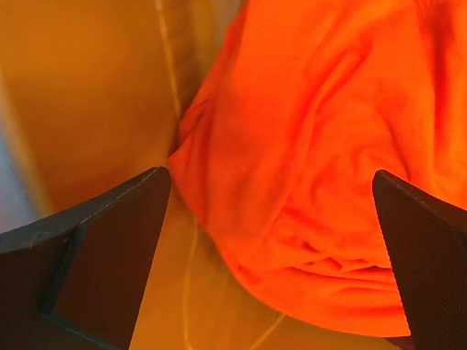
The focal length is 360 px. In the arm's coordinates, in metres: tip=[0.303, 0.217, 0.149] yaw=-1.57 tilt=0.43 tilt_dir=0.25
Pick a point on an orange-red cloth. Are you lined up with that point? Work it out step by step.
Orange-red cloth: at (354, 71)
Spot straight below the gripper: (279, 130)
Gap right in the image ≈ 0.036 m
Gap up in the image ≈ 0.030 m
Image right, in the arm's axes = (cos(yaw), sin(yaw)) = (cos(-1.57), sin(-1.57)) = (0.001, -1.000)
Image up, in the arm's axes = (-sin(yaw), cos(yaw)) = (1.000, 0.001)
Move = gap right × image right + gap up × image up = 0.036 × (0.001, -1.000) + 0.030 × (1.000, 0.001) = (0.030, -0.036) m
Goal = tip + move = (0.303, 0.217) + (0.030, -0.036) = (0.333, 0.181) m
Distance to move = √(0.030² + (-0.036)²) = 0.047 m
Lined up (within 0.02 m)? 0.047 ≥ 0.02, so no
